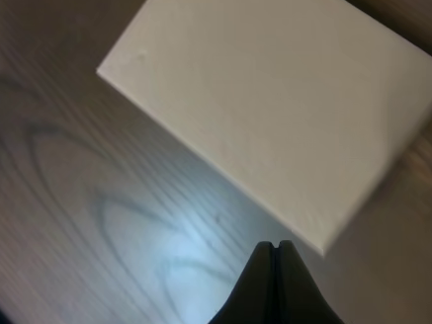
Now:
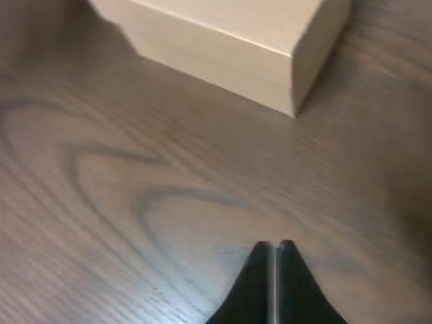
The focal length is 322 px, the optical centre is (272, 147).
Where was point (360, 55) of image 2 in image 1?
[412, 156]
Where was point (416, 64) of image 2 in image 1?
out of view
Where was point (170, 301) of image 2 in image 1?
out of view
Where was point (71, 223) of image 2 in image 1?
[100, 269]
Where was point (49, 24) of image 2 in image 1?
[73, 31]
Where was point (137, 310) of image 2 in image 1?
out of view
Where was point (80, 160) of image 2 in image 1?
[107, 209]
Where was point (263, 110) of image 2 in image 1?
hidden
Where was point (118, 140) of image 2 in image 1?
[143, 197]
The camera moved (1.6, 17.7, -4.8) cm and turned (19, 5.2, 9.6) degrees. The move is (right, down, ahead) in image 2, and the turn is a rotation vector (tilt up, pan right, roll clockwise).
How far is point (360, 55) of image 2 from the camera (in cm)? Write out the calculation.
Match in image 1: (412, 156)
Lens distortion: small
Corrected for the turn = (412, 156) rotated by (-19, -5.2, -9.6) degrees = (393, 243)
Shift in y = 243 - 55 = 188 px
Pixels from centre = 243 - 147 = 96 px
Depth = (focal length × move down - pixels from centre × move ahead) / shift = (322 × 17.7 - 96 × (-4.8)) / 188 = (5699.4 - (-460.8)) / 188 = 6160.2 / 188 = 32.8 cm
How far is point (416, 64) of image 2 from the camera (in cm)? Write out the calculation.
Match in image 1: out of view, so can't triangulate
Depth by eye ≈ 31.7 cm
